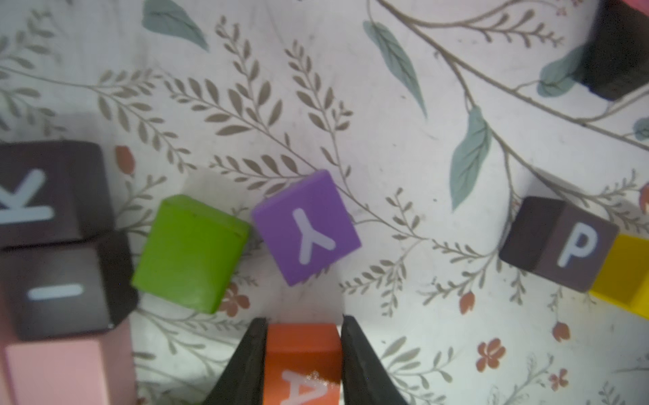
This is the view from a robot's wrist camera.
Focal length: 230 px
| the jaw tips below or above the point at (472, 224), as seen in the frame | Below |
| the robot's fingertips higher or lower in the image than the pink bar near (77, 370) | Higher |
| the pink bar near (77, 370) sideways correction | Left 7.9 cm |
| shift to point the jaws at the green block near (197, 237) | Left 3.7 cm, then up 4.4 cm |
